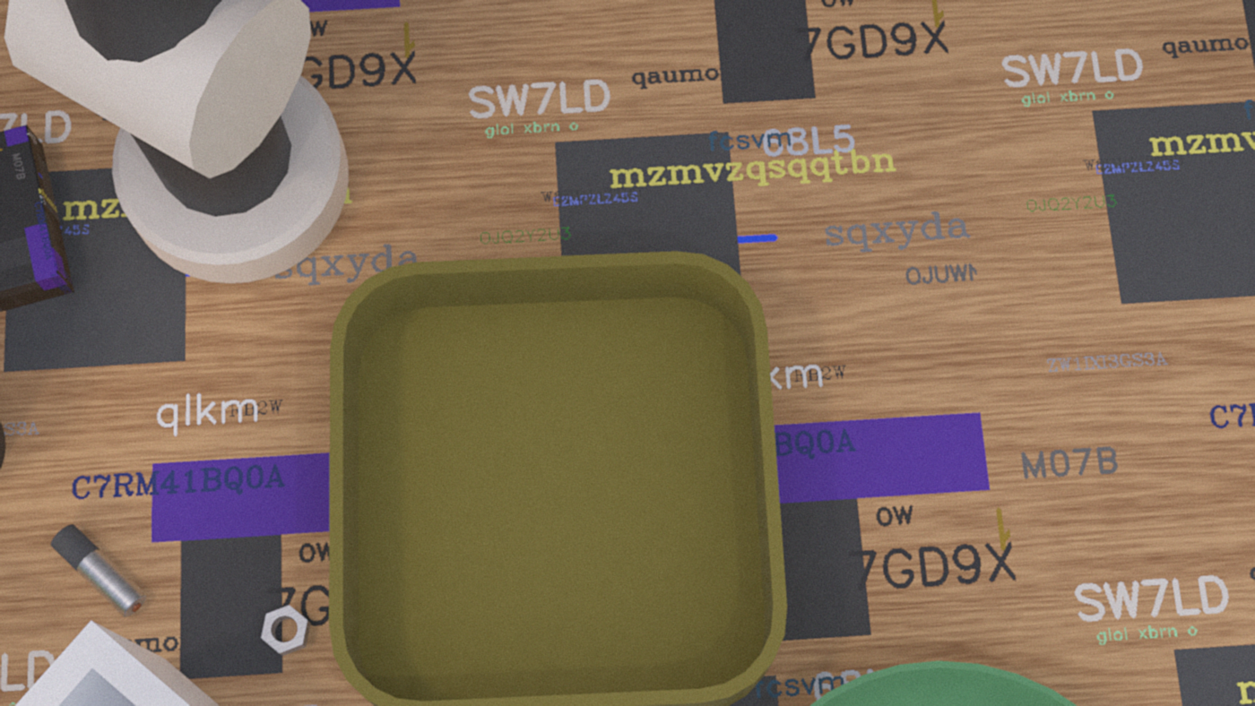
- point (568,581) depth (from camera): 83.9 centimetres
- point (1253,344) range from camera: 87.7 centimetres
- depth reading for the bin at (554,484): 85.3 centimetres
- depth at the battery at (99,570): 82.9 centimetres
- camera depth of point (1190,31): 92.6 centimetres
